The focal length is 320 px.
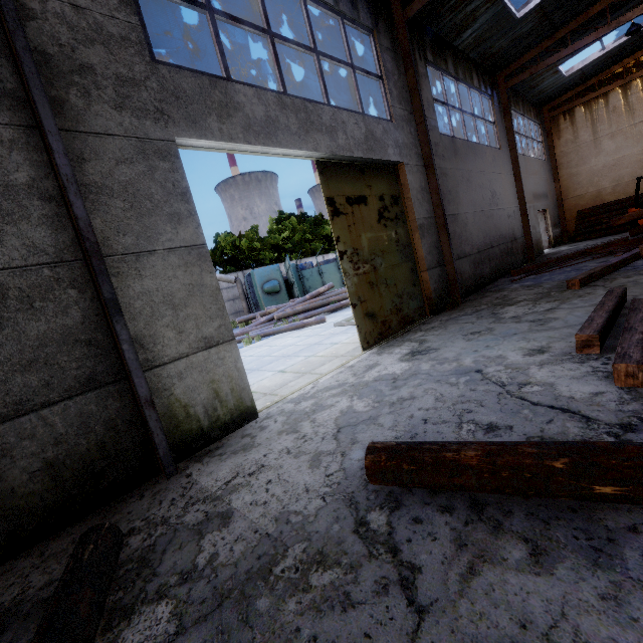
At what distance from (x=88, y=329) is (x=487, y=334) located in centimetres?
585

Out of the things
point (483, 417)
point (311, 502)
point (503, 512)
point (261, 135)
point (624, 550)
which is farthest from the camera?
point (261, 135)

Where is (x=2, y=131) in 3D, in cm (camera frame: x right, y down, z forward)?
(-300, -179, 303)

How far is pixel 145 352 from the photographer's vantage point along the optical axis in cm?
370

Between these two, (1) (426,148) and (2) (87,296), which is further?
(1) (426,148)

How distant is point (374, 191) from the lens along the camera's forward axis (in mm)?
7301

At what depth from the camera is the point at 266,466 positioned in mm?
3266

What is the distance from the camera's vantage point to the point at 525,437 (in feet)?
8.74

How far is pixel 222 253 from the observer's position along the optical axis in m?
26.3

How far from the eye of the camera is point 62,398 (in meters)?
3.17

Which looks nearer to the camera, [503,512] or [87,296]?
[503,512]

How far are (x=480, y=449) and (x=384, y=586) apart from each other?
1.01m

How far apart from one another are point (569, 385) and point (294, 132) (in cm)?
540

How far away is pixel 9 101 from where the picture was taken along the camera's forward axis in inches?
121

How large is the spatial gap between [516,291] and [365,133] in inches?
224

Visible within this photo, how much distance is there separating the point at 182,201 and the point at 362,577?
4276mm

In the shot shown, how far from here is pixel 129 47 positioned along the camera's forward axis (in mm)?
3836

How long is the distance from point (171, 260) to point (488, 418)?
12.9 feet

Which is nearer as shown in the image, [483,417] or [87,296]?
[483,417]

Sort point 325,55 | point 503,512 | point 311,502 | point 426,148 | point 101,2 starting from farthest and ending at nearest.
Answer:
point 426,148
point 325,55
point 101,2
point 311,502
point 503,512

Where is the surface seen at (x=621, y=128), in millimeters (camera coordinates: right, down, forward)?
(15712, -10133, 16844)

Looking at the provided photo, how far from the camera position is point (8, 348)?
2941 millimetres

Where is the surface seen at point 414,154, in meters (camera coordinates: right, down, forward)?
(2.38, -4.28, 8.23)
